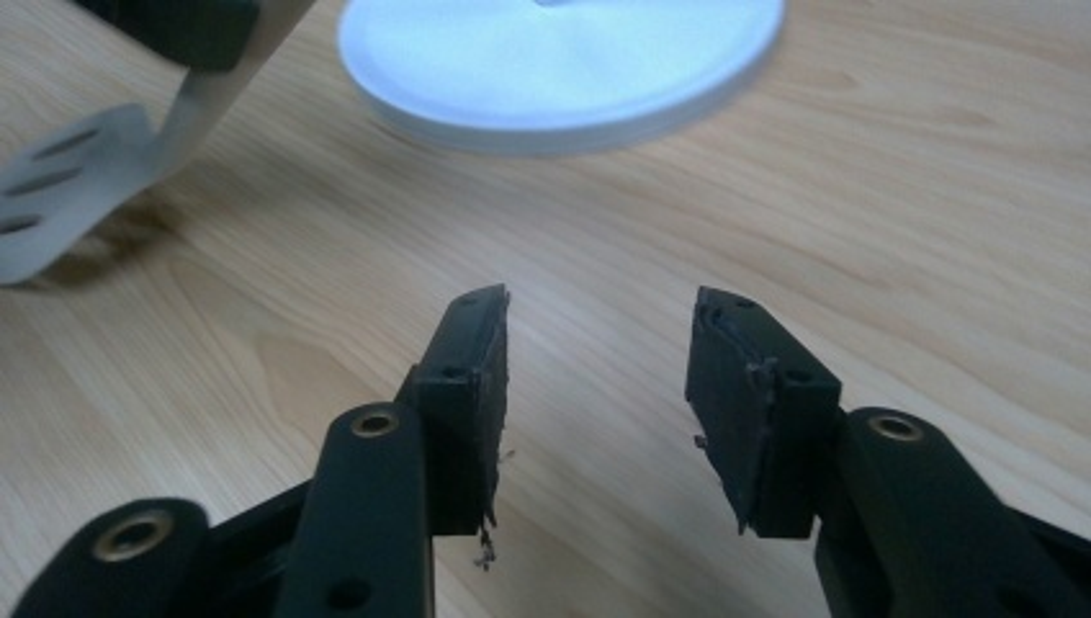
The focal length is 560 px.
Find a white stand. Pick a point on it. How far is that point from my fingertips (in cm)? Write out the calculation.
Where the fingertips would meet: at (588, 341), depth: about 11.2 cm
White stand: at (495, 75), depth: about 23.7 cm
Forward = object depth - fingertip depth = 23.7 - 11.2 = 12.5 cm
Right of the fingertips: about -3.0 cm
Down from the fingertips: about -10.5 cm
Distance = sqrt(forward^2 + right^2 + down^2) = sqrt(12.5^2 + (-3.0)^2 + (-10.5)^2) = 16.6 cm
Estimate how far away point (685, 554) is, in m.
0.131
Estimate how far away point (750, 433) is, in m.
0.077
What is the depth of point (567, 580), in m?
0.130
